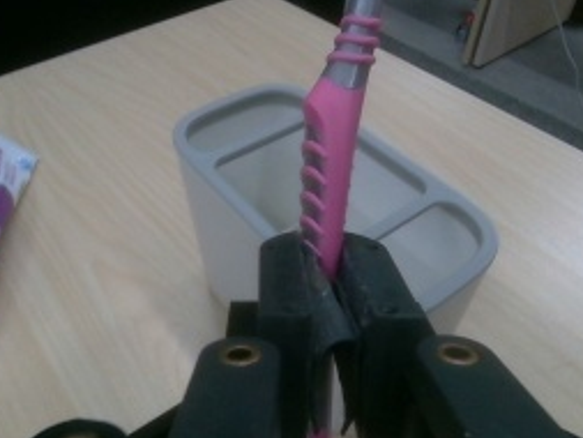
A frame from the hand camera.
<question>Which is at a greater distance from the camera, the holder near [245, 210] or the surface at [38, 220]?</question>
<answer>the surface at [38, 220]</answer>
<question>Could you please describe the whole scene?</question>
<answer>A black gripper holds a pink and grey ridged object upright over a light wood-grain table. Behind it stands a pale container with a grey rim and several compartments, and part of a purple-and-white item shows at the left edge. A grey floor is visible in the background.</answer>
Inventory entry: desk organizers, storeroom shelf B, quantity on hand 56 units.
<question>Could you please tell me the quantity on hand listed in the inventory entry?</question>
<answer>The quantity on hand is 56 units.</answer>
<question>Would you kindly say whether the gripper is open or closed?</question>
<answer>Closed around an object.</answer>
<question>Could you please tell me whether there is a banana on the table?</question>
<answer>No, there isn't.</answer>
